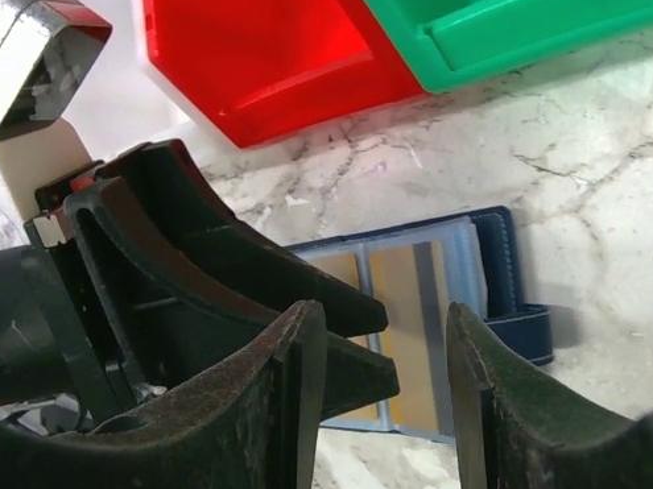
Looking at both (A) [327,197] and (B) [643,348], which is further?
(A) [327,197]

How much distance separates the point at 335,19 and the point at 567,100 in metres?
0.135

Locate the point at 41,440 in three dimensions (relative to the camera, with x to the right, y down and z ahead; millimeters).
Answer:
(-20, 14, 44)

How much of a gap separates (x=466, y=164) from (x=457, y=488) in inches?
6.05

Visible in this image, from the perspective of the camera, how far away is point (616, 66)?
205 mm

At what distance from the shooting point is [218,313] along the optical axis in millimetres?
185

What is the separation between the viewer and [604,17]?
0.178 meters

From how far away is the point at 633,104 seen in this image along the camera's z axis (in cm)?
20.1

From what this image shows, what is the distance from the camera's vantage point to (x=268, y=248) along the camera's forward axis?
9.55 inches

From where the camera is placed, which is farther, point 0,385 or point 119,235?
point 0,385

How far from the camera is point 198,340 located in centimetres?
19.0

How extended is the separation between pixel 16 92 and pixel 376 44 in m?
0.122

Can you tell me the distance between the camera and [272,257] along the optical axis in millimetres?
243

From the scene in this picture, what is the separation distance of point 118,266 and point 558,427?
145mm

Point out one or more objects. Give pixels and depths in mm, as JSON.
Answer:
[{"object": "green bin", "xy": [581, 16], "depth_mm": 181}, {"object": "red bin", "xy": [249, 56], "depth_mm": 309}]

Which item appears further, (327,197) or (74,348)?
(327,197)

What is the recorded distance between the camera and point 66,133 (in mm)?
205

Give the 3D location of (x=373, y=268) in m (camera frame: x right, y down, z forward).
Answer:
(0.024, 0.011, 0.277)
